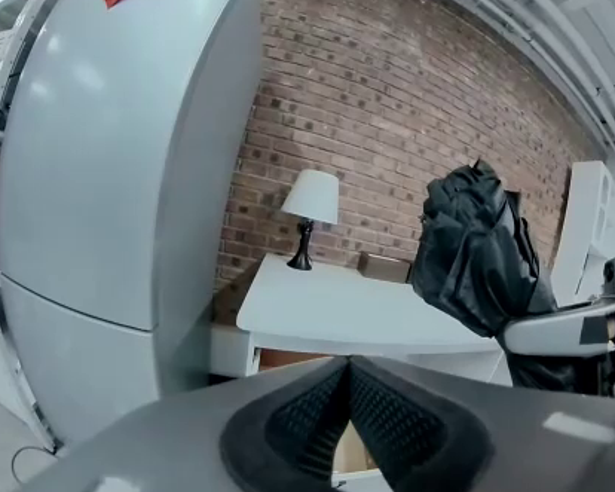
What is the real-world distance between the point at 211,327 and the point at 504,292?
112.2 centimetres

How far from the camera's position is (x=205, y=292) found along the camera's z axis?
833 mm

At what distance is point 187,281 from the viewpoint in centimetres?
60.9

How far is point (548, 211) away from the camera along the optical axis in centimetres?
110.1

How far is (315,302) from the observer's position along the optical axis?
23.20 inches

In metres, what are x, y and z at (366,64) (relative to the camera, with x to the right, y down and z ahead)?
(0.244, -0.874, 0.878)

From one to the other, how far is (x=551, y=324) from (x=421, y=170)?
42.35 inches

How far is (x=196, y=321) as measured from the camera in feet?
2.469

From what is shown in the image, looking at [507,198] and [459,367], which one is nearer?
[507,198]

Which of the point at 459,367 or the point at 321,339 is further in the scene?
the point at 459,367

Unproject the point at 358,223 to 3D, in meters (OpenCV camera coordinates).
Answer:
(0.234, -0.104, 1.011)

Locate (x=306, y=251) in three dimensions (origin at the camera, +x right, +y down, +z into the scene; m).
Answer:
(-0.004, 0.023, 0.870)

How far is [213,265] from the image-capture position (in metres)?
0.888

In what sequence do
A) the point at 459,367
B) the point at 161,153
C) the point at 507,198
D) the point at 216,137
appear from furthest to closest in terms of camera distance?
the point at 459,367, the point at 216,137, the point at 161,153, the point at 507,198

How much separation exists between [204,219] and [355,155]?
0.682 metres

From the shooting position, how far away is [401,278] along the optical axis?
93.1cm

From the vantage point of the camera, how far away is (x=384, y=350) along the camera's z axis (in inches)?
19.91

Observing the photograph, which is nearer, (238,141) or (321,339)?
(321,339)

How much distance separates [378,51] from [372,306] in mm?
1183

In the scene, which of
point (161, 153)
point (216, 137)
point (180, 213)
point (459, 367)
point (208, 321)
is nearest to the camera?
point (161, 153)

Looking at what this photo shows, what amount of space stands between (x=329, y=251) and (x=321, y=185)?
0.356m

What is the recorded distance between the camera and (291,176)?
951mm

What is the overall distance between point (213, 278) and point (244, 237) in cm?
21.7
